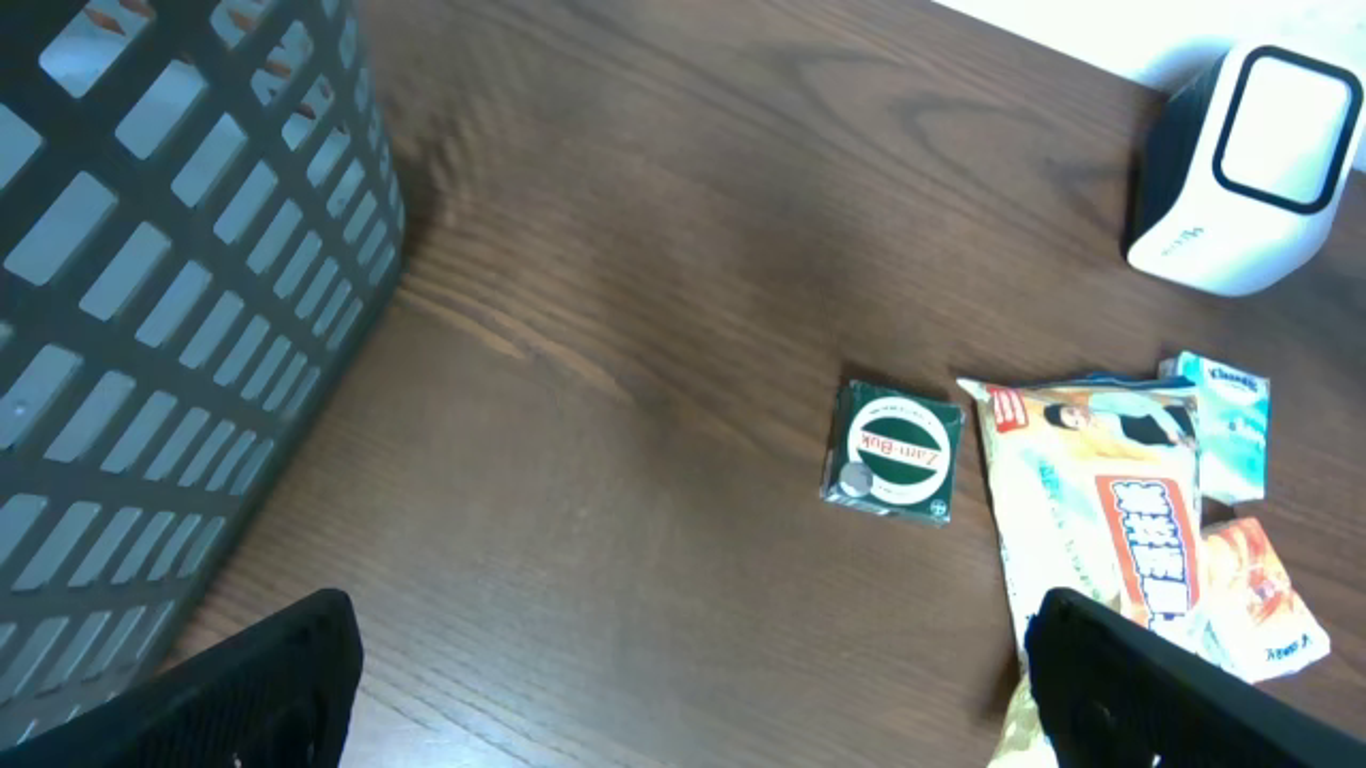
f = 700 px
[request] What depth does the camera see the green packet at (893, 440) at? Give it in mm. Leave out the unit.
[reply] 358
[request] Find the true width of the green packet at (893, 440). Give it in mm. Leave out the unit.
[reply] 63
